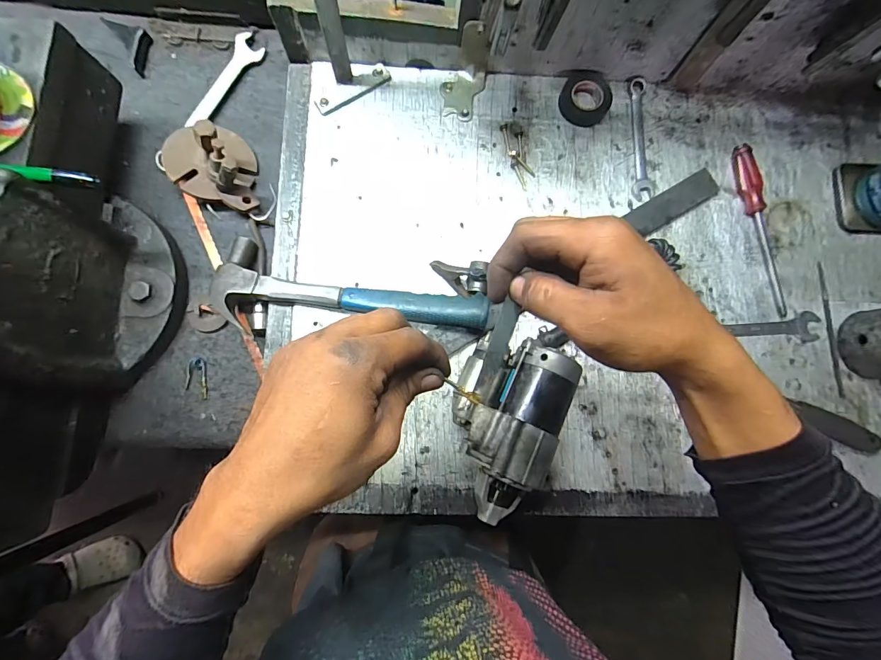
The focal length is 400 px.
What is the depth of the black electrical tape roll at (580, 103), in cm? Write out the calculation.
Opposite edges: (585, 70), (585, 127)
True size parallel to the image plane ~ 7.9 cm
Size in the image = 127 - 70 = 57 px
Depth = focal length * true size / size in the image = 400 * 7.9 / 57 = 55.4 cm
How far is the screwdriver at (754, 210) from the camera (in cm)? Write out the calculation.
Opposite edges: (744, 143), (779, 318)
True size parallel to the image plane ~ 23.6 cm
Size in the image = sqrt((779 - 744)**2 + (318 - 143)**2) = 178 px
Depth = focal length * true size / size in the image = 400 * 23.6 / 178 = 53.0 cm
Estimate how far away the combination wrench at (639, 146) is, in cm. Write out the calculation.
Opposite edges: (638, 76), (643, 201)
True size parallel to the image plane ~ 17.1 cm
Size in the image = sqrt((643 - 638)**2 + (201 - 76)**2) = 125 px
Depth = focal length * true size / size in the image = 400 * 17.1 / 125 = 54.7 cm
